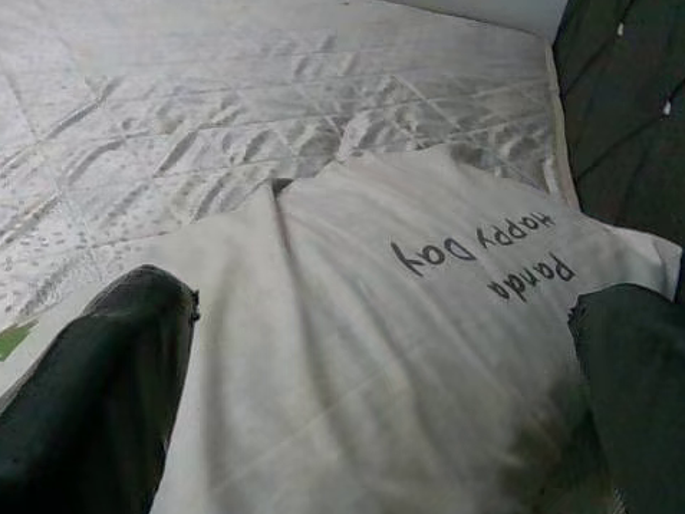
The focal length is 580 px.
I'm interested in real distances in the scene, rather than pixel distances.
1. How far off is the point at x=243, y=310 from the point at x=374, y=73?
74.1 centimeters
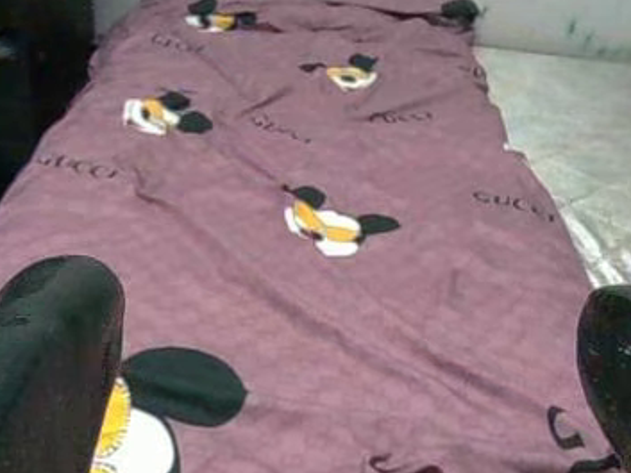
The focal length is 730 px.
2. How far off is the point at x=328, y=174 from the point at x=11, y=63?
62.4 centimeters
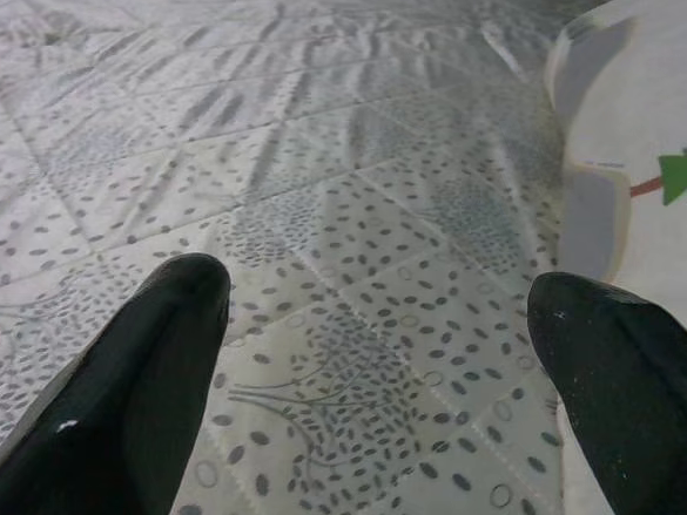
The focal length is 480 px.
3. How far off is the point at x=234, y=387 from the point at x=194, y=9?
62.0 centimeters
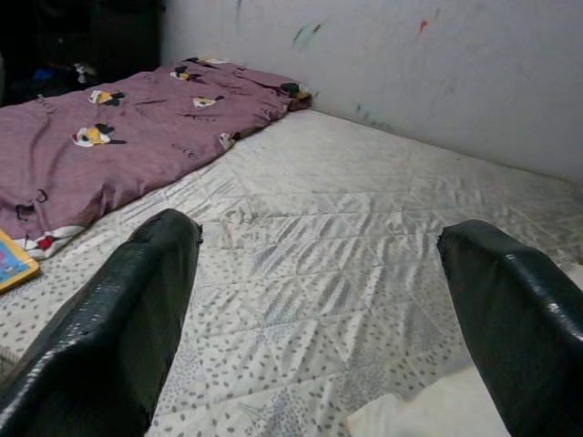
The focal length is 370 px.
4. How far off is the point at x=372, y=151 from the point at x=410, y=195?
29.3 centimeters
